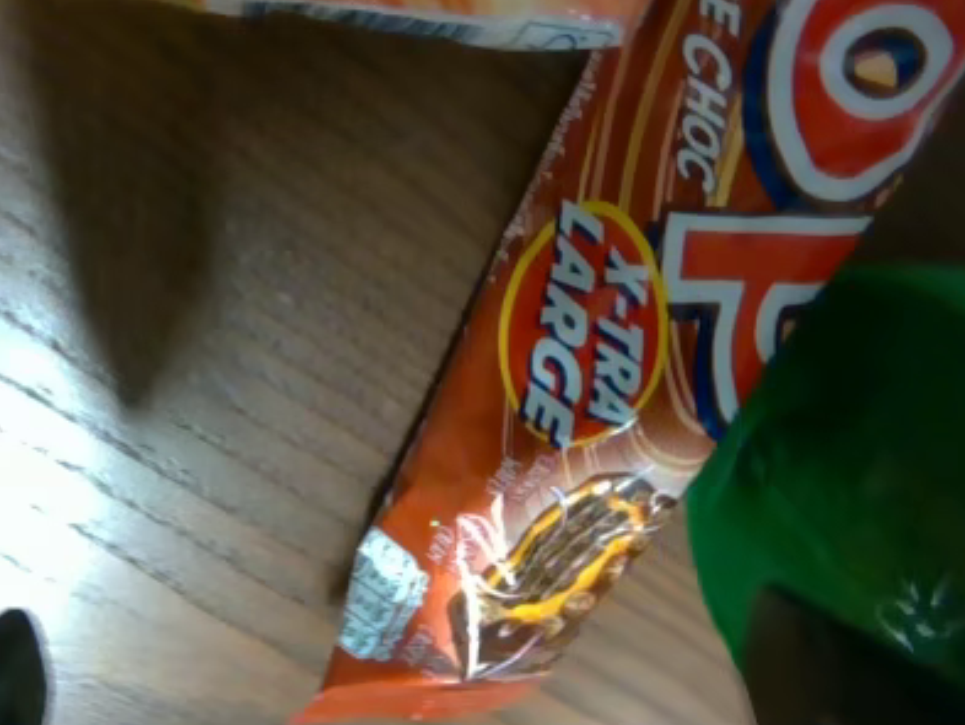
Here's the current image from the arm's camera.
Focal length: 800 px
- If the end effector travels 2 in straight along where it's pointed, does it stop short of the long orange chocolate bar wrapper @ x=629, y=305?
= No
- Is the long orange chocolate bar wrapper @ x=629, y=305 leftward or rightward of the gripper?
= right
